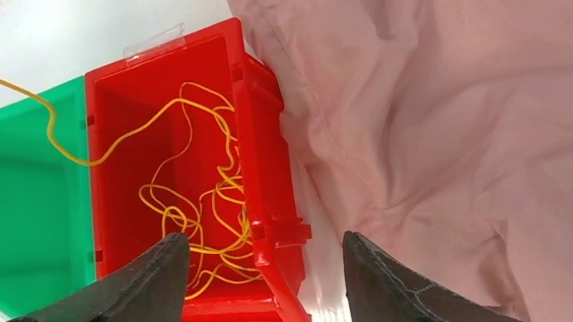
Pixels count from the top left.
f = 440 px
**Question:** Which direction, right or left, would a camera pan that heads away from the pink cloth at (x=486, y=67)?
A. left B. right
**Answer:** A

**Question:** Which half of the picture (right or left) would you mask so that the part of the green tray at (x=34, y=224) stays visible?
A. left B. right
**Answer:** B

